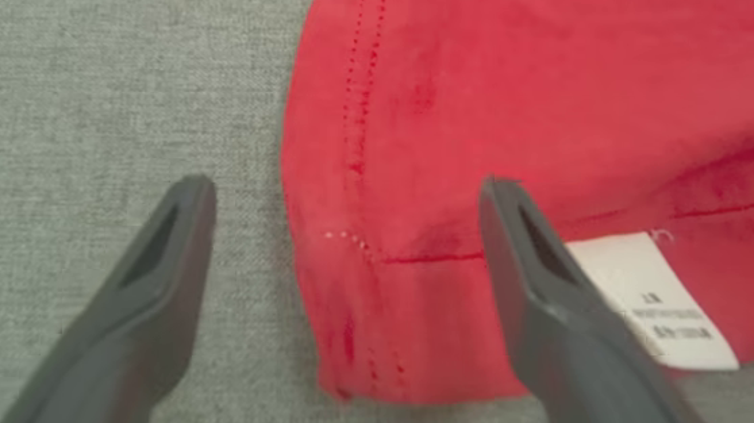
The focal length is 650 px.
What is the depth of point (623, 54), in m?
0.17
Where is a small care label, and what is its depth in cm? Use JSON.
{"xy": [624, 266], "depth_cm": 13.2}
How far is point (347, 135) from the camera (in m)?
0.14
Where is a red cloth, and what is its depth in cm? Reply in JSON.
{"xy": [708, 6], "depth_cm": 17.6}
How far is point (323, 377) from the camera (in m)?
0.12
